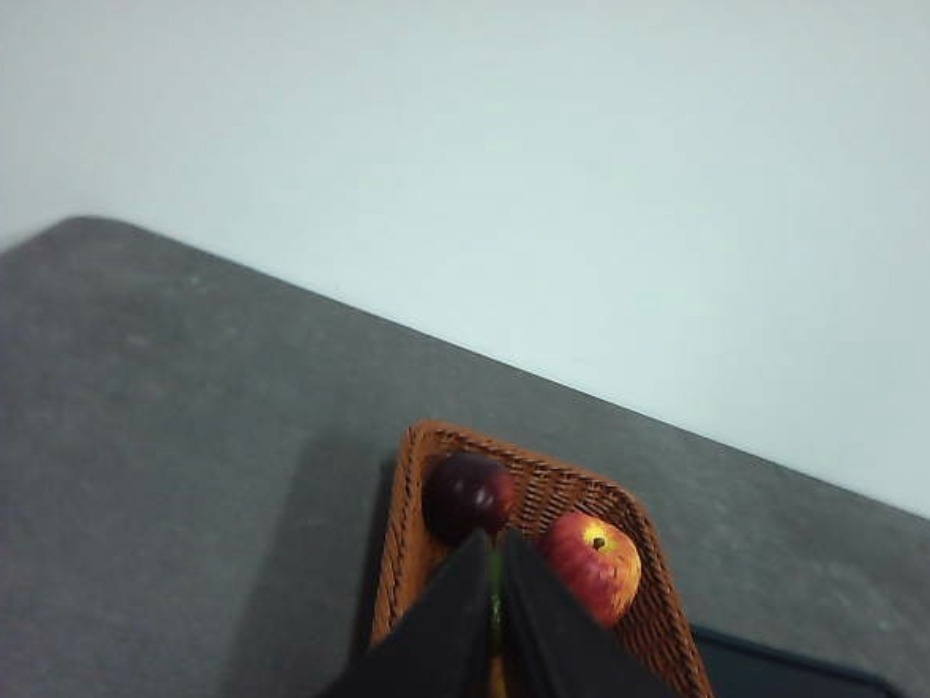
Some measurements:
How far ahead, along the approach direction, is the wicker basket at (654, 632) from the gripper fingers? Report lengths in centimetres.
about 26.0 cm
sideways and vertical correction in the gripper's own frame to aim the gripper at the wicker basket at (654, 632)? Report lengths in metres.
0.097 m right, then 0.234 m down
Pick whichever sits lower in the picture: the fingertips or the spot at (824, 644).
the spot at (824, 644)
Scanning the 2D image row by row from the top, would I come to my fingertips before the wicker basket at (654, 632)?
yes
